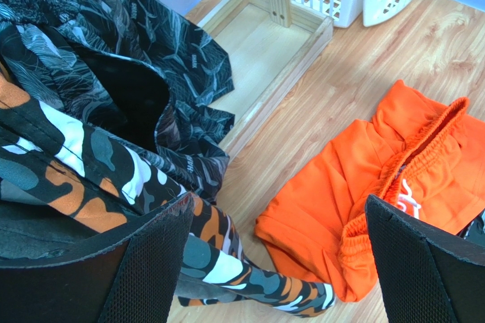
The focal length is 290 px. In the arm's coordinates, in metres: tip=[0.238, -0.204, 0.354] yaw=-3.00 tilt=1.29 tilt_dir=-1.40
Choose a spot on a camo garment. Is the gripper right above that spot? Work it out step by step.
Camo garment: pixel (69, 169)
Spot straight below the gripper: (302, 262)
Gap right in the picture ~ -0.104 m
Gap up in the picture ~ 0.012 m
Picture right, in the arm's axes = (cos(yaw), sin(yaw)) = (cos(-3.00), sin(-3.00)) = (-0.990, -0.141)
Picture up, in the arm's axes = (-sin(yaw), cos(yaw)) = (0.141, -0.990)
Move = gap right * picture right + gap up * picture up = -0.104 * (-0.990, -0.141) + 0.012 * (0.141, -0.990) = (0.105, 0.003) m
Goal = tip + move = (0.238, -0.204) + (0.105, 0.003) = (0.343, -0.201) m
Distance to move = sqrt(0.105**2 + 0.003**2) = 0.105 m
Lined up (within 0.02 m)? 0.105 >= 0.02, so no
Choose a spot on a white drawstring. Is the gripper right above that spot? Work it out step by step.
White drawstring: pixel (404, 198)
Spot straight below the gripper: (302, 262)
Gap right in the picture ~ 0.156 m
Gap up in the picture ~ 0.088 m
Picture right, in the arm's axes = (cos(yaw), sin(yaw)) = (cos(-3.00), sin(-3.00)) = (-0.990, -0.141)
Picture up, in the arm's axes = (-sin(yaw), cos(yaw)) = (0.141, -0.990)
Move = gap right * picture right + gap up * picture up = 0.156 * (-0.990, -0.141) + 0.088 * (0.141, -0.990) = (-0.142, -0.109) m
Goal = tip + move = (0.238, -0.204) + (-0.142, -0.109) = (0.096, -0.313) m
Distance to move = sqrt((-0.142)**2 + (-0.109)**2) = 0.179 m
Lined up (within 0.02 m)? 0.179 >= 0.02, so no
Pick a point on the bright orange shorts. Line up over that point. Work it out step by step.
Bright orange shorts: pixel (412, 157)
Spot straight below the gripper: (302, 262)
Gap right in the picture ~ 0.176 m
Gap up in the picture ~ 0.150 m
Picture right, in the arm's axes = (cos(yaw), sin(yaw)) = (cos(-3.00), sin(-3.00)) = (-0.990, -0.141)
Picture up, in the arm's axes = (-sin(yaw), cos(yaw)) = (0.141, -0.990)
Move = gap right * picture right + gap up * picture up = 0.176 * (-0.990, -0.141) + 0.150 * (0.141, -0.990) = (-0.153, -0.173) m
Goal = tip + move = (0.238, -0.204) + (-0.153, -0.173) = (0.085, -0.377) m
Distance to move = sqrt((-0.153)**2 + (-0.173)**2) = 0.231 m
Lined up already (within 0.02 m)? 0.231 >= 0.02, so no
